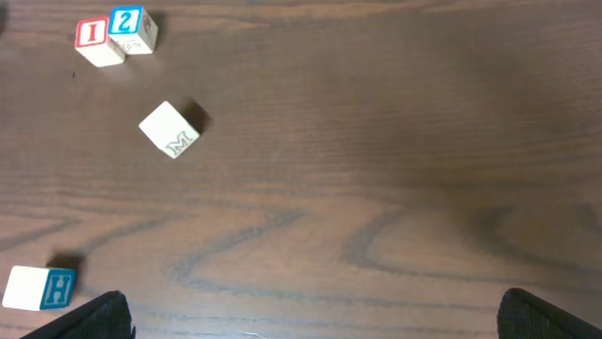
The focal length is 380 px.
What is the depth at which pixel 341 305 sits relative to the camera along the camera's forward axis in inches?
10.94

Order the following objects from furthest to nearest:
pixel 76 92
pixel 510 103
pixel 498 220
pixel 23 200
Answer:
pixel 76 92 → pixel 23 200 → pixel 510 103 → pixel 498 220

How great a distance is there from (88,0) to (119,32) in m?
0.099

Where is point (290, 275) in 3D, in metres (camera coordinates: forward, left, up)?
(0.289, 0.008, -0.081)

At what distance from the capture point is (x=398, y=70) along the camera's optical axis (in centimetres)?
33.0

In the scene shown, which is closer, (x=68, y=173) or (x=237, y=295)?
(x=237, y=295)

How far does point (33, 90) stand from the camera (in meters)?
0.374

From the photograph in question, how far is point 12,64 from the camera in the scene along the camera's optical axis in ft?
1.271

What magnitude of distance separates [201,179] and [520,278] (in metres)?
0.259

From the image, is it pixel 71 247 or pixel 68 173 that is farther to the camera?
pixel 68 173

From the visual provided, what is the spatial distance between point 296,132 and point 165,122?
0.353 feet

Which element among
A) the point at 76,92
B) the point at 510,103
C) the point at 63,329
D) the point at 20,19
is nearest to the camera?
the point at 63,329

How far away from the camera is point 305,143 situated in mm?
321

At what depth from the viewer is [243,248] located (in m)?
0.301

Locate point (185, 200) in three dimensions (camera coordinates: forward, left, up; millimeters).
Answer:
(319, 97, -26)

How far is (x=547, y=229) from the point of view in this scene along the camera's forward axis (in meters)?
0.274

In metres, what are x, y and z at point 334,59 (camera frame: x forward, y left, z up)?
(0.341, -0.030, 0.098)

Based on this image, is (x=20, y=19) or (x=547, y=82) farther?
(x=20, y=19)

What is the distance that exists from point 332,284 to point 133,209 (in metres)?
0.178

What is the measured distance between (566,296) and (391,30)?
9.97 inches

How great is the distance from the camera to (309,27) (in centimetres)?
35.5

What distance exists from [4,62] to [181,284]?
0.301 metres

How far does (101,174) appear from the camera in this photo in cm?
33.7
